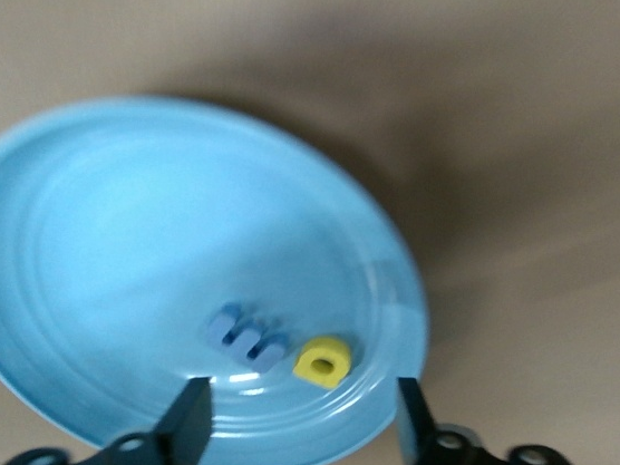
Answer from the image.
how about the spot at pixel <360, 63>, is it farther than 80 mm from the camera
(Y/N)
Y.
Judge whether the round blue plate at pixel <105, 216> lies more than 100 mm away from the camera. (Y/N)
Y.
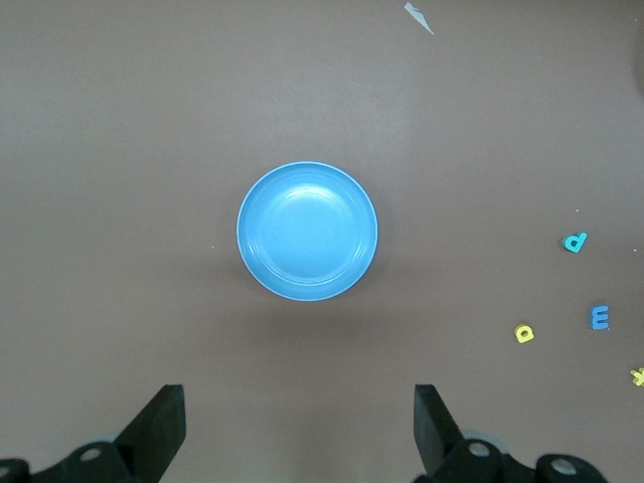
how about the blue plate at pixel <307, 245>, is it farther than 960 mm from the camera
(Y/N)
N.
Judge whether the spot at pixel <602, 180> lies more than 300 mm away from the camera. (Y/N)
Y.
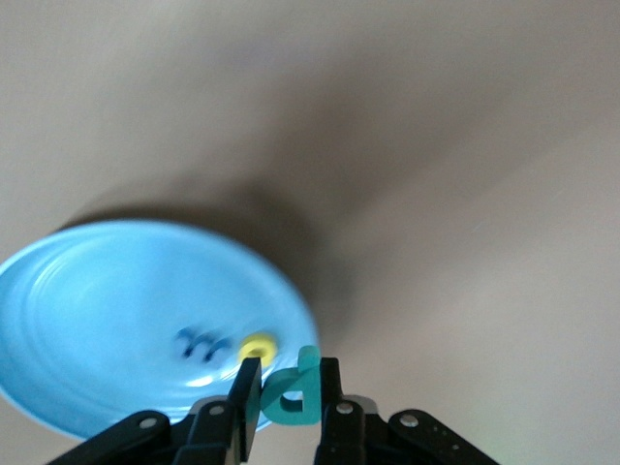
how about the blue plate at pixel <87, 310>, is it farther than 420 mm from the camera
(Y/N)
N.
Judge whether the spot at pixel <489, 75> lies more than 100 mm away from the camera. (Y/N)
Y.
